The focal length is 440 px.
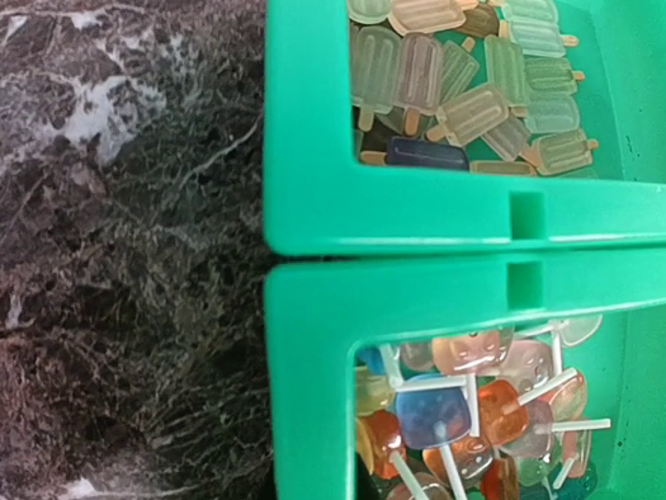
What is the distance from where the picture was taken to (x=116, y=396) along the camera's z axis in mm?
110

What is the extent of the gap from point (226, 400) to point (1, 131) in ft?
0.35

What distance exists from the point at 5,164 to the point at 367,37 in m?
0.11

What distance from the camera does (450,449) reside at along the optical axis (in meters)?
0.13

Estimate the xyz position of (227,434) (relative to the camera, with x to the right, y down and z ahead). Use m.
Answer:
(-0.033, 0.059, 0.128)

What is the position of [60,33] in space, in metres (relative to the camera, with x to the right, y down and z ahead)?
(-0.085, -0.068, 0.106)

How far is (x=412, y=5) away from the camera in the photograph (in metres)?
0.13

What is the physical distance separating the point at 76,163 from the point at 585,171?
177 mm

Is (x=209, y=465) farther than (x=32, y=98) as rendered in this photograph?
Yes

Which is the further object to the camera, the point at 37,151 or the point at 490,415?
the point at 490,415

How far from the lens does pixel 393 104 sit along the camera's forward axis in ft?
0.41

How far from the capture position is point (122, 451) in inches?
4.29

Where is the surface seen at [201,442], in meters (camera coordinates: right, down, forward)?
(-0.041, 0.060, 0.123)

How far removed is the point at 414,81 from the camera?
0.13 m

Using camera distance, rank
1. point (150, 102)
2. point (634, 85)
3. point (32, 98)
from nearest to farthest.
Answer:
point (32, 98) < point (150, 102) < point (634, 85)

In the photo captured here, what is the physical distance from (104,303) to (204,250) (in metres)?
0.04

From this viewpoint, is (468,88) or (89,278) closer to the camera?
(89,278)

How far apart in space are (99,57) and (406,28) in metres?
0.10

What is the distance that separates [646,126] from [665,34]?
4.0cm

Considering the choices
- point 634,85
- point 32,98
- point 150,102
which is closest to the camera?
point 32,98

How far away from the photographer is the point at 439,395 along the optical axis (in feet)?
0.41

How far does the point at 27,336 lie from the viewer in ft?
0.32

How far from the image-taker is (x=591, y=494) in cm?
14.8
